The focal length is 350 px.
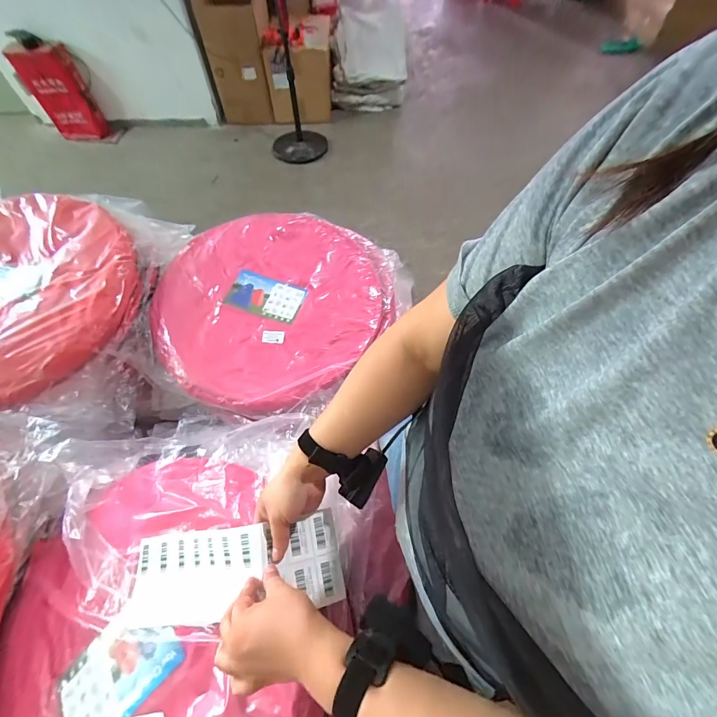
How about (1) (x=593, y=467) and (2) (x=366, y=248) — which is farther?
(2) (x=366, y=248)

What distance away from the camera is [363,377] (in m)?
0.386

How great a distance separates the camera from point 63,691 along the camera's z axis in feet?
1.525

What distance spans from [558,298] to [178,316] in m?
0.834

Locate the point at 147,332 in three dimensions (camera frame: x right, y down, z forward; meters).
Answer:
(-0.488, -0.059, 0.818)

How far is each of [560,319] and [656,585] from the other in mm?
122

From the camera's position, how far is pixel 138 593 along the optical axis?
18.76 inches

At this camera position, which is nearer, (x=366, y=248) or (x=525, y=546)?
(x=525, y=546)

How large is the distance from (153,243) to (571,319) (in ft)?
3.315

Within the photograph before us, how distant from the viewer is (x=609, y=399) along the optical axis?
0.544ft

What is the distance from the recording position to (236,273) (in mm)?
881

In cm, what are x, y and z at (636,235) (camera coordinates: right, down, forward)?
(13.2, -5.8, 16.7)

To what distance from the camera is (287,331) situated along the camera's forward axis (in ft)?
2.754

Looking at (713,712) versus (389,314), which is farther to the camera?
(389,314)

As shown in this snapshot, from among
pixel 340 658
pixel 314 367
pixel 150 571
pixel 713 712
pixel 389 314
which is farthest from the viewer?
pixel 389 314

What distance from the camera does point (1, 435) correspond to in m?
0.653

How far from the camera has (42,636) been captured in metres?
0.505

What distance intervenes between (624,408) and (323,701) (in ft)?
1.065

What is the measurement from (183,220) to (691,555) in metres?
2.476

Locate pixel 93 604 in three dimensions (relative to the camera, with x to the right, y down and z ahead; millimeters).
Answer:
(-368, 342, 492)

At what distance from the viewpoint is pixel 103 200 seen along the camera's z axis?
94.8 centimetres

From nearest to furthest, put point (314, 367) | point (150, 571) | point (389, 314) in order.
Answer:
point (150, 571), point (314, 367), point (389, 314)

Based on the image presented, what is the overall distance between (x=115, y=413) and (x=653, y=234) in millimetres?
942
